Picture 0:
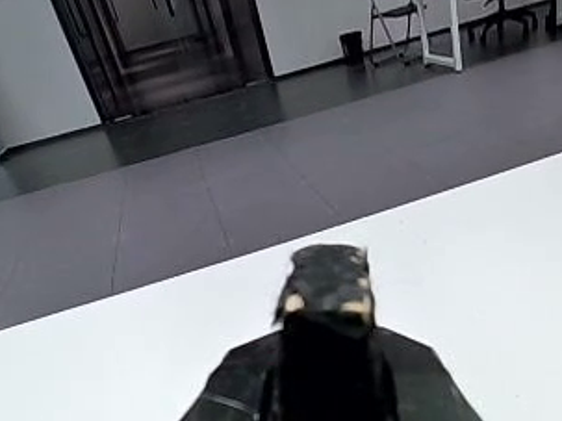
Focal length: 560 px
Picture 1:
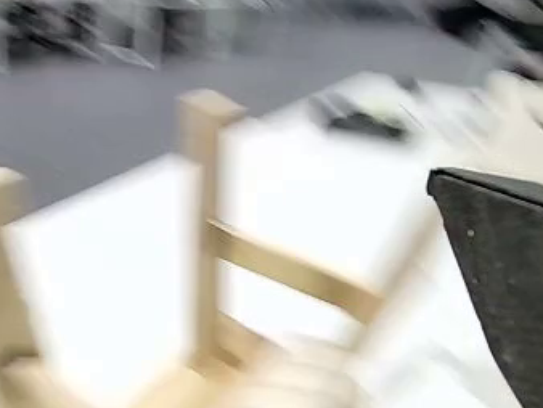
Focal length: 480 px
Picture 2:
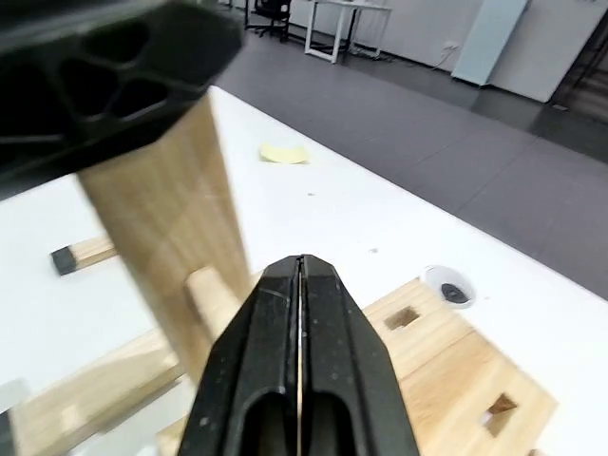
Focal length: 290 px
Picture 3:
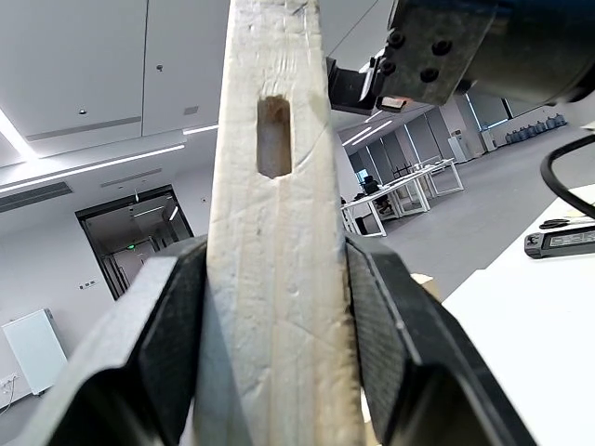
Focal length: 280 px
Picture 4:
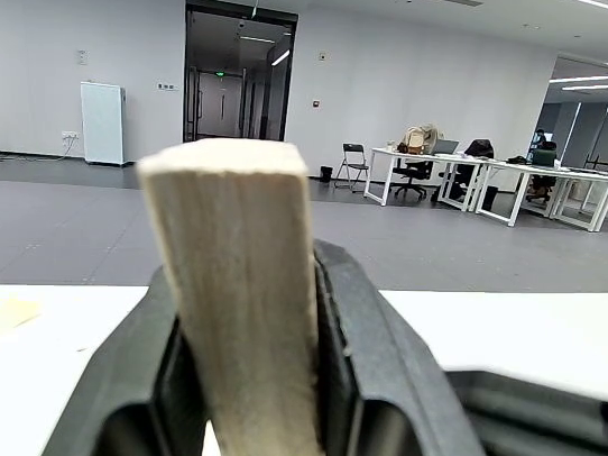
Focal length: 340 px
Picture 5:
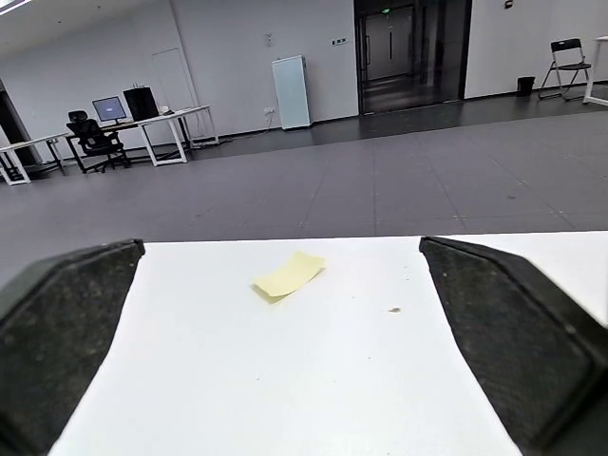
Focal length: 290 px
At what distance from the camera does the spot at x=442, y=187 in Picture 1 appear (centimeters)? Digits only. 10.5
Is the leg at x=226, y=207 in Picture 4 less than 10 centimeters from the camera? yes
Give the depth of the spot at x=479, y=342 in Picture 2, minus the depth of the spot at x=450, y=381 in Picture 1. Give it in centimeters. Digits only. -25.9
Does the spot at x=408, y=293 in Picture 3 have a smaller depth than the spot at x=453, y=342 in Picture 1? yes
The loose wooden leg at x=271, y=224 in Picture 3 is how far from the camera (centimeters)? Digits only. 8.1
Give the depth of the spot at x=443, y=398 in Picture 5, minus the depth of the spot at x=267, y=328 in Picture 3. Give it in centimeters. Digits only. 13.0
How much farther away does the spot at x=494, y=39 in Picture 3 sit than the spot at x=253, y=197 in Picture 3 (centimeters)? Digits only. 3.3
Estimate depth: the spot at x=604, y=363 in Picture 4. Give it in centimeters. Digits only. 40.3
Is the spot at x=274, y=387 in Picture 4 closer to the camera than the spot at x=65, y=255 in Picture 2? yes
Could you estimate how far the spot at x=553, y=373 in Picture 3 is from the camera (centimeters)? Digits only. 34.5
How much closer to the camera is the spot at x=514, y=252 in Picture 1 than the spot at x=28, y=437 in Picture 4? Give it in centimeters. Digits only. 13.5
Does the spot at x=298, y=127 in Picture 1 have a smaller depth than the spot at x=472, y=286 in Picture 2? no
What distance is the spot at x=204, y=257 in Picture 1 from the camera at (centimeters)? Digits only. 35.5
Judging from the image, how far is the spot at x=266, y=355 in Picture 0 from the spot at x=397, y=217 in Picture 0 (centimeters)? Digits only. 34.5
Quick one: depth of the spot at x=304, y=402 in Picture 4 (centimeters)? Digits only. 6.5
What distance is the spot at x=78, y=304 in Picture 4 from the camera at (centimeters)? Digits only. 36.9
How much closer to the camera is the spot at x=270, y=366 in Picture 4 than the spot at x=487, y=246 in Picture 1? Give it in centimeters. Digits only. 3.1
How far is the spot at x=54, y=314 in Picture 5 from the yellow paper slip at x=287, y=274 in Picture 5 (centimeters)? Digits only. 30.0
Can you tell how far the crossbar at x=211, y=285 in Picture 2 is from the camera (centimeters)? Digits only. 10.0
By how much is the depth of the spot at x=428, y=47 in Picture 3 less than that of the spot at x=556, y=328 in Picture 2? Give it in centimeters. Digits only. 15.5
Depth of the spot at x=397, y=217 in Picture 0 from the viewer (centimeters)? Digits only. 41.8
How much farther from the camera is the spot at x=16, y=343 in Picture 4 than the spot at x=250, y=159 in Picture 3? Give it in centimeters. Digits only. 21.5
